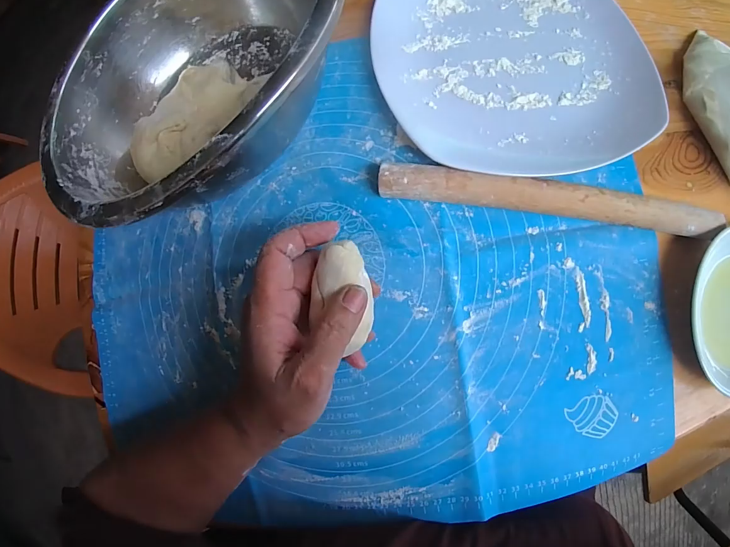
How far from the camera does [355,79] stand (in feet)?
0.96

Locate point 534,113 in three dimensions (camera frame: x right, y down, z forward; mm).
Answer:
(125, -123, 255)

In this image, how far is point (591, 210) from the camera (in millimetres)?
225

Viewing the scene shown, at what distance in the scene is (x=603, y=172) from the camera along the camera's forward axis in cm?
24.5

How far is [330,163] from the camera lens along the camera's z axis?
28.4cm

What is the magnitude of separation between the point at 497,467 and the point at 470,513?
1.64 inches

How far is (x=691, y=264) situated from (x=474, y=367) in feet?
0.64

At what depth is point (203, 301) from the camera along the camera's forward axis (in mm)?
291

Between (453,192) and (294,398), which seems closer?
(294,398)

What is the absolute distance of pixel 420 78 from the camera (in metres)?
0.27

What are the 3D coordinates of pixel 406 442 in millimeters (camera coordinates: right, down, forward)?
(26, 118, 253)

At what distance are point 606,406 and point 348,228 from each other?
229 mm

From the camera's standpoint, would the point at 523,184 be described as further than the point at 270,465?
No

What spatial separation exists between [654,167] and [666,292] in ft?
0.33

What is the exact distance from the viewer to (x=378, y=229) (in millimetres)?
270

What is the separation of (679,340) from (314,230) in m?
0.28

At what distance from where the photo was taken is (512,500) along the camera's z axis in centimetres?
23.2

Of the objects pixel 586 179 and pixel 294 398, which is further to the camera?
pixel 586 179

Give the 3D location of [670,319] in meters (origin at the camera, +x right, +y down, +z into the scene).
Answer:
(0.226, 0.037, 0.223)

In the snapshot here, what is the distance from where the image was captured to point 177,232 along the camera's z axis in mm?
303

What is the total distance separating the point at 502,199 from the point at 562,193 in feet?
0.14
